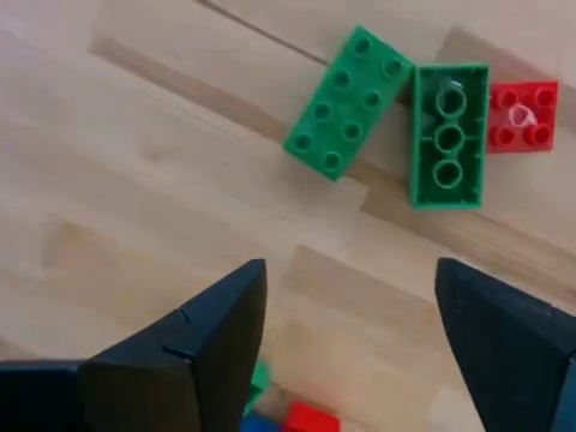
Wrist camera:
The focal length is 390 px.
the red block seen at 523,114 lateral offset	0.077 m to the right
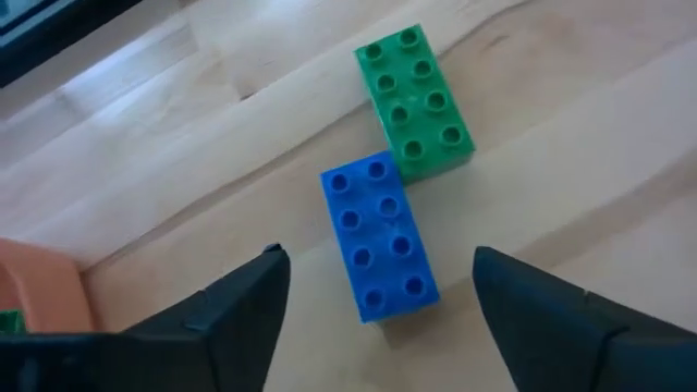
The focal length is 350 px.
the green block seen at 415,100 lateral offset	0.016 m to the right
